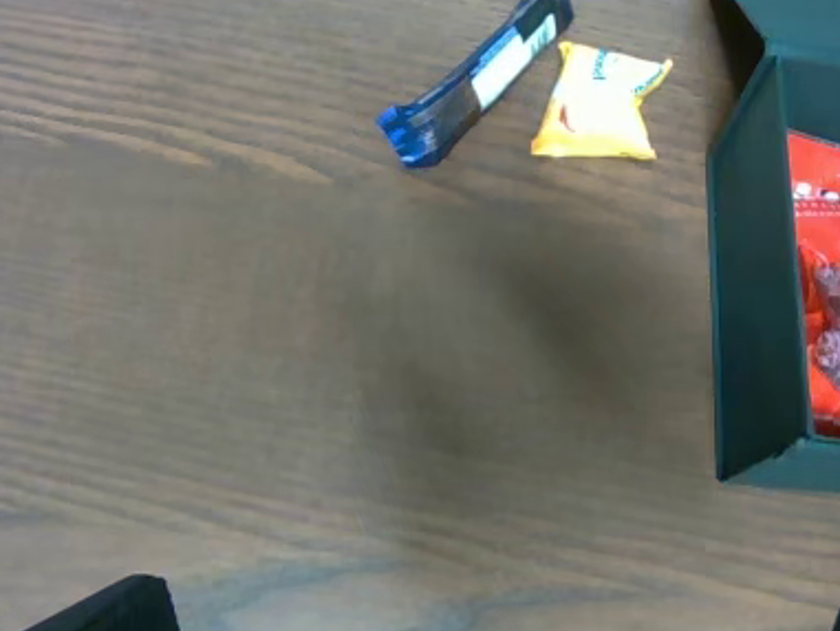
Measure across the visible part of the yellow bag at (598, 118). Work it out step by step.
Physical size ≈ 5.4 cm
Opposite edges: (592, 156), (610, 54)
Size in pixels = √((610 - 592)² + (156 - 54)²) = 104 px
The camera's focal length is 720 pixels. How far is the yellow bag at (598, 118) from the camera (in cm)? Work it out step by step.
Distance = focal length × physical size / size in pixels = 720 × 5.4 / 104 = 37.4 cm
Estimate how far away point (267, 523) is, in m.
0.307
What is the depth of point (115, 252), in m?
0.344
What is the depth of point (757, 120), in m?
0.332
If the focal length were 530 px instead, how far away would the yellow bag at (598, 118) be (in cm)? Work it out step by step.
Distance = focal length × physical size / size in pixels = 530 × 5.4 / 104 = 27.5 cm
